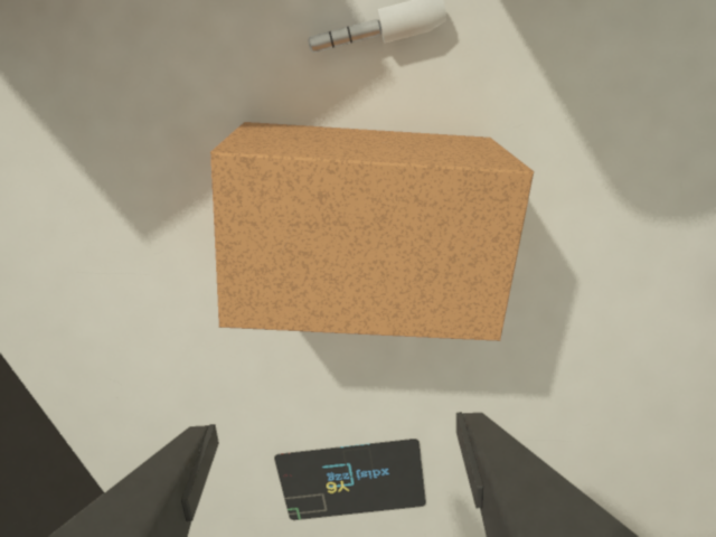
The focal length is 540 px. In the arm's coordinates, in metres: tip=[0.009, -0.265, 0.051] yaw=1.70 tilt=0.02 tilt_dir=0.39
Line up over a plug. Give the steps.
Plug: pixel (388, 25)
Going straight down, the gripper lands at: (340, 304)
Error right in the image: about 0.024 m
Error up in the image: about 0.095 m
Image right, in the arm's axes = (cos(yaw), sin(yaw)) = (cos(1.70), sin(1.70)) = (-0.129, 0.992)
Image up, in the arm's axes = (-sin(yaw), cos(yaw)) = (-0.992, -0.129)
Move = error right * image right + error up * image up = 0.024 * (-0.129, 0.992) + 0.095 * (-0.992, -0.129) = (-0.097, 0.012) m
New position = tip + move = (0.009, -0.265) + (-0.097, 0.012) = (-0.088, -0.253) m
Distance to move = sqrt((-0.097)^2 + 0.012^2) = 0.098 m
Lined up before moving (within 0.02 m)? 0.098 >= 0.02, so no
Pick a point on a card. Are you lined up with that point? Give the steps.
Card: pixel (351, 479)
Going straight down, the gripper lands at: (340, 304)
Error right in the image: about -0.006 m (measured parallel to the ground, though from here the point appears right of the landing spot)
Error up in the image: about -0.153 m
Image right, in the arm's axes = (cos(yaw), sin(yaw)) = (cos(1.70), sin(1.70)) = (-0.129, 0.992)
Image up, in the arm's axes = (-sin(yaw), cos(yaw)) = (-0.992, -0.129)
Move = error right * image right + error up * image up = -0.006 * (-0.129, 0.992) + (-0.153) * (-0.992, -0.129) = (0.153, 0.014) m
New position = tip + move = (0.009, -0.265) + (0.153, 0.014) = (0.162, -0.251) m
Distance to move = sqrt(0.153^2 + 0.014^2) = 0.154 m
Lined up (within 0.02 m)? 0.154 >= 0.02, so no
